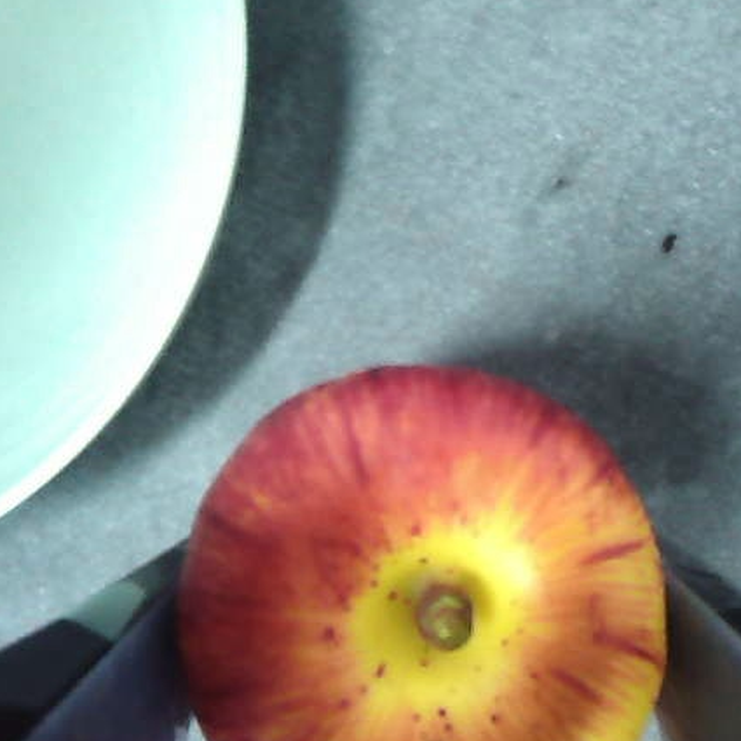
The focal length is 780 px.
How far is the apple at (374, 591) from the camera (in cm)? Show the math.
Physical size: about 6.2 cm
Edges: (180, 591), (663, 591)
Size in pixels = 663 - 180 = 483 px
Depth = focal length * physical size / size in pixels = 780 * 6.2 / 483 = 10.0 cm
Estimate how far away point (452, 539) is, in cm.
9.6
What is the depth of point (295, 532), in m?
0.095
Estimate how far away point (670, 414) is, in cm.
15.4
